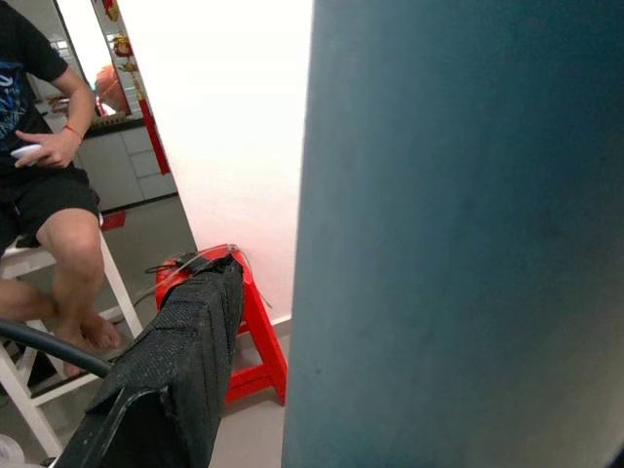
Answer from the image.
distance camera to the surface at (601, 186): 46 mm
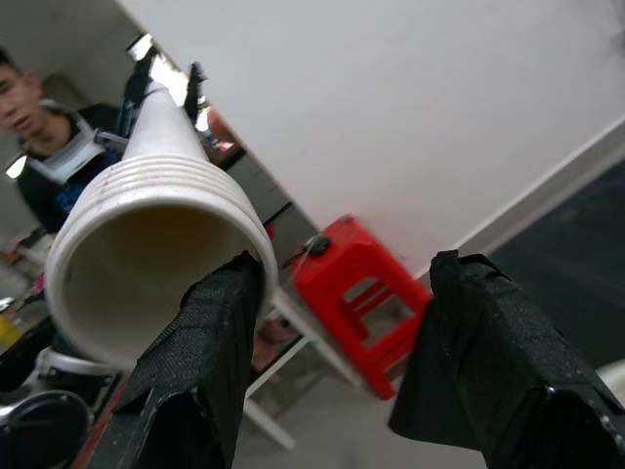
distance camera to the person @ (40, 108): 964 mm
